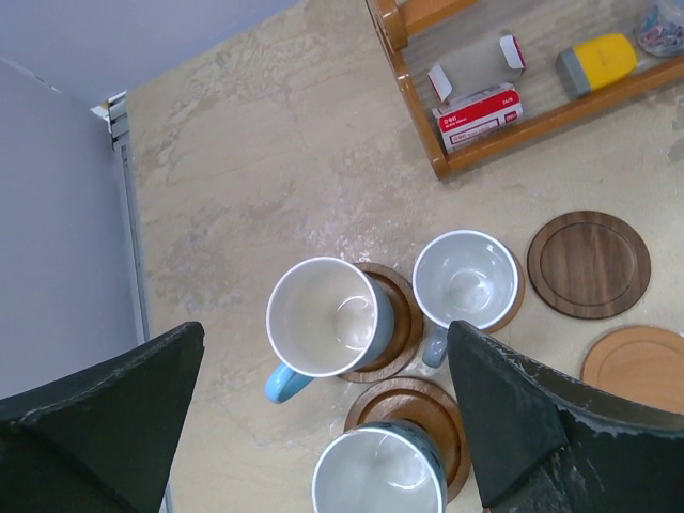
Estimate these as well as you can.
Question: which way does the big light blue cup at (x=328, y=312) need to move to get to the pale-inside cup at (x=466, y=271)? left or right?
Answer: right

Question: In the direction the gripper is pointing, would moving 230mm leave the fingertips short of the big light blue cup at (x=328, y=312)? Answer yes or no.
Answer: No.

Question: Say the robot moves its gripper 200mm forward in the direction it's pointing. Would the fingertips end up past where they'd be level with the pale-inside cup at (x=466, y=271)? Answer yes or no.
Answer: Yes.

